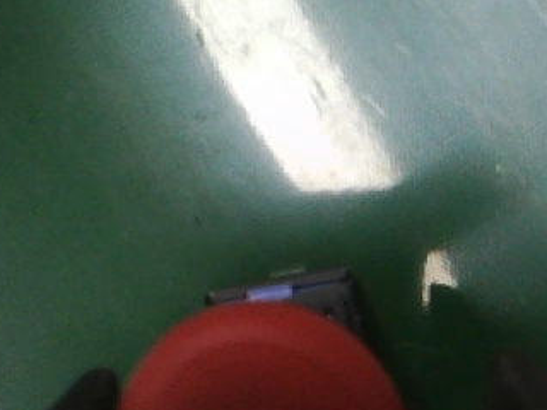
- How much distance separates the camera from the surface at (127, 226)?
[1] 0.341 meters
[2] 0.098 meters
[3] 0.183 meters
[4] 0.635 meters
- [3] 0.183 meters
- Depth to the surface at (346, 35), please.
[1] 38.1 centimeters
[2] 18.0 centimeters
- [2] 18.0 centimeters
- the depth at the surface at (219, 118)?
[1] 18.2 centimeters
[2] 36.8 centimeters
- [1] 18.2 centimeters
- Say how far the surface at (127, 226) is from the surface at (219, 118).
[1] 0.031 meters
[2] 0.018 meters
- [1] 0.031 meters
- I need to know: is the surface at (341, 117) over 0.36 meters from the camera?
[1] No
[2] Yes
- [1] No
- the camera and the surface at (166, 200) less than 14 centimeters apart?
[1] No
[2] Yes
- [1] No
